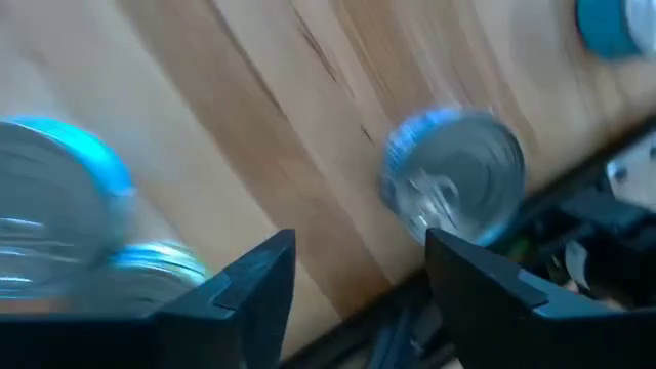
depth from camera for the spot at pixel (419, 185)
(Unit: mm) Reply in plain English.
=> As far as I can tell, the spot at pixel (419, 185) is 193 mm from the camera.
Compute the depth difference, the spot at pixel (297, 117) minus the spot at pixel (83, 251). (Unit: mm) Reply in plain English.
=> The camera's distance to the spot at pixel (297, 117) is greater than its distance to the spot at pixel (83, 251) by 38 mm.
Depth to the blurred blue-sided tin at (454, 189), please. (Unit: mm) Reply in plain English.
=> Seen from the camera, the blurred blue-sided tin at (454, 189) lies at a depth of 198 mm.
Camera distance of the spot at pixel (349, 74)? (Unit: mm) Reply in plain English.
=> The depth of the spot at pixel (349, 74) is 199 mm.
